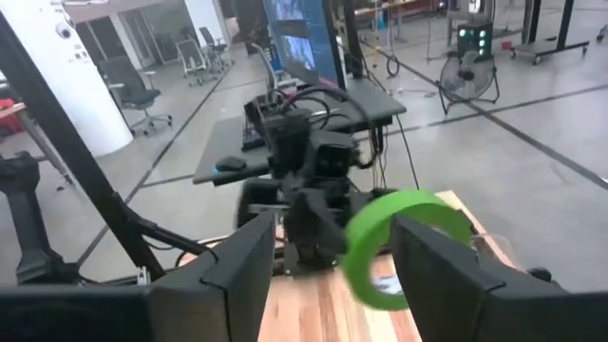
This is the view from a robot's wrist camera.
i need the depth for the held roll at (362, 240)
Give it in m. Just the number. 0.25
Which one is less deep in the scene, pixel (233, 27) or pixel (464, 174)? pixel (464, 174)
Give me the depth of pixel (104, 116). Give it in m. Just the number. 4.04
